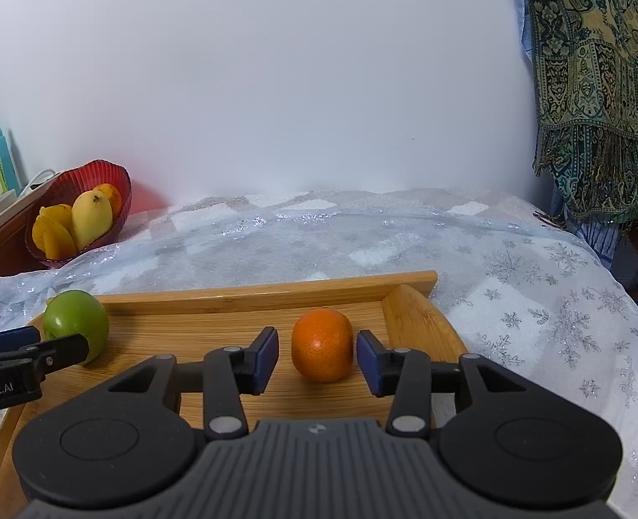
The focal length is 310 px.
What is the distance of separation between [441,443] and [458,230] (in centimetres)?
32.2

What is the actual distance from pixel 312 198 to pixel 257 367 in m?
0.414

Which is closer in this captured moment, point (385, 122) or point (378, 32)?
point (378, 32)

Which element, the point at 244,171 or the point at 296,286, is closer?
the point at 296,286

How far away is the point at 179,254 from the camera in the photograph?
13.62 inches

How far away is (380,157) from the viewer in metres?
0.497

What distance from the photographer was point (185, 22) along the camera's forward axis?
0.368 m

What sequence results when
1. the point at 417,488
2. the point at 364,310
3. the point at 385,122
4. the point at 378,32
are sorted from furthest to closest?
the point at 385,122 → the point at 378,32 → the point at 364,310 → the point at 417,488

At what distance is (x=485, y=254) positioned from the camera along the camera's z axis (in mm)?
286

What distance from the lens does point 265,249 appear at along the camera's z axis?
33.3 cm

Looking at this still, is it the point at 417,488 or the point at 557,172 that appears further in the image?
the point at 557,172

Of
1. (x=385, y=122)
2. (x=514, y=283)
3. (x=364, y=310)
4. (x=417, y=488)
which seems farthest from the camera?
(x=385, y=122)

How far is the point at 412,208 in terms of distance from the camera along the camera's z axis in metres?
0.383

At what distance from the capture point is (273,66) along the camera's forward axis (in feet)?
1.370

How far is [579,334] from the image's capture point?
182 millimetres

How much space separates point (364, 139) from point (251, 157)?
7.51 inches

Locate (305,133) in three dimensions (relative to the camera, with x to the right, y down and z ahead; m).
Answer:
(-0.023, -0.204, 0.480)

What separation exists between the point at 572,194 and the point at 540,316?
249 mm

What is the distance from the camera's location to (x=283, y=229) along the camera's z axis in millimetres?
370

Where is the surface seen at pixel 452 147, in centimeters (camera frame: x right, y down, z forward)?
(22.7, -19.0, 47.4)

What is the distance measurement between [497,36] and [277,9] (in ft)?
1.173

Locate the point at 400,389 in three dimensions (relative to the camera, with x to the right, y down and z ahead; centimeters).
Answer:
(2.1, 3.3, 7.3)

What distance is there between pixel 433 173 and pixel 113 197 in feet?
1.720
